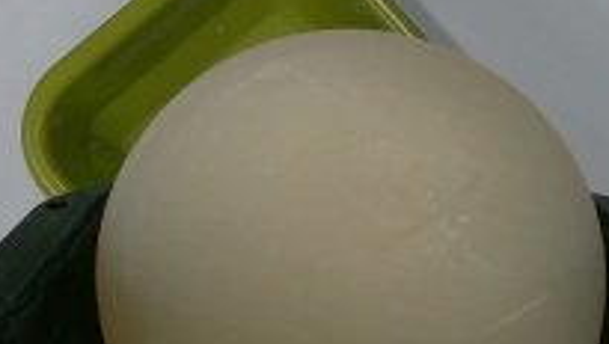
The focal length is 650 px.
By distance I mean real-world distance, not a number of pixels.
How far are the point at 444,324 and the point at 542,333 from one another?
13mm

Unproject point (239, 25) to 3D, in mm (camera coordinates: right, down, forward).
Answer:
(-18, -40, 174)

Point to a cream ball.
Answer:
(352,274)

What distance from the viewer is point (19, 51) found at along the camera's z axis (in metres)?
0.184

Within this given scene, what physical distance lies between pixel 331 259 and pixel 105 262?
0.030m

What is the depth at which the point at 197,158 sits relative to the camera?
7.8 cm

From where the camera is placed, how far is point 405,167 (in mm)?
76

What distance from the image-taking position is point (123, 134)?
0.173 meters

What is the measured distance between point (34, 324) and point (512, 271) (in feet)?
0.177

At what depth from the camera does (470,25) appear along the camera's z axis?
187mm

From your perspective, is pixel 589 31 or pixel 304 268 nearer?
pixel 304 268

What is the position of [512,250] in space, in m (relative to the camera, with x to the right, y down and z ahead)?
(0.024, 0.009, 0.076)

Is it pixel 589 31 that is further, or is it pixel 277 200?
pixel 589 31

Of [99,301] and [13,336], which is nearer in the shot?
[13,336]

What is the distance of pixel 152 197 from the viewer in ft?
0.259

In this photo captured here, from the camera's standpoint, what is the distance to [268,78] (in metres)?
0.080

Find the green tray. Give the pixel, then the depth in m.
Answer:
(150,81), 0.169 m

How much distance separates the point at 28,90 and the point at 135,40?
0.162 ft

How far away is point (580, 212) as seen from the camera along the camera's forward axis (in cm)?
8.3
